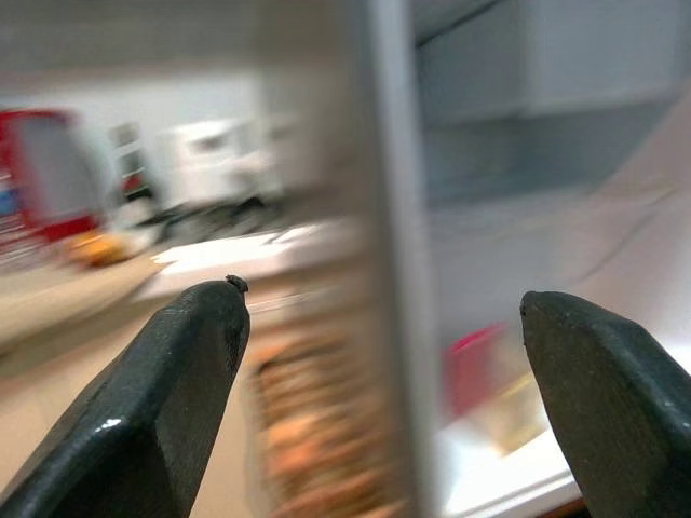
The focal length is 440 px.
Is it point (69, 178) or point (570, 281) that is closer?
point (570, 281)

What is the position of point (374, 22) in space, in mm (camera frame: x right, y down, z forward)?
(12, -117, 214)

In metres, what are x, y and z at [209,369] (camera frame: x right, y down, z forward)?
(-0.025, 0.019, 0.077)

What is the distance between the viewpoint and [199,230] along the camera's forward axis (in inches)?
33.01

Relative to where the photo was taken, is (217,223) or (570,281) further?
(217,223)

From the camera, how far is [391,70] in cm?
22.3

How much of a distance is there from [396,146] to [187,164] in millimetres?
778

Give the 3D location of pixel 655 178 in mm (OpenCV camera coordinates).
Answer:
(336, -90, 478)

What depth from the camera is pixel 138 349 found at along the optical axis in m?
0.07

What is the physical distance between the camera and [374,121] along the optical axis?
22.9cm

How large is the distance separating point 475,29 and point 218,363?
44.8 centimetres

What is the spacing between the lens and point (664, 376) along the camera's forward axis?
0.06 meters

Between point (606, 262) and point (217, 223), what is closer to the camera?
point (606, 262)

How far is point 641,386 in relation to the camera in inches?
2.45

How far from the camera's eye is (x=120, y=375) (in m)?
0.06

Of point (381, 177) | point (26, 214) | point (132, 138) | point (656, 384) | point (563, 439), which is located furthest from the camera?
point (132, 138)

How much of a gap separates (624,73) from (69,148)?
1009 mm

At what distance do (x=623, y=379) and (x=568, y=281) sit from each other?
562 mm

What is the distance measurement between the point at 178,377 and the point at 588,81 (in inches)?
17.37

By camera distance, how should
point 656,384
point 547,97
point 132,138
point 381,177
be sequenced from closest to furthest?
point 656,384 → point 381,177 → point 547,97 → point 132,138

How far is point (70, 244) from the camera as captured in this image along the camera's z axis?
72.9cm

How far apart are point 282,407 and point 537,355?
0.53 meters

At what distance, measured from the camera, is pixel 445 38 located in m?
0.48
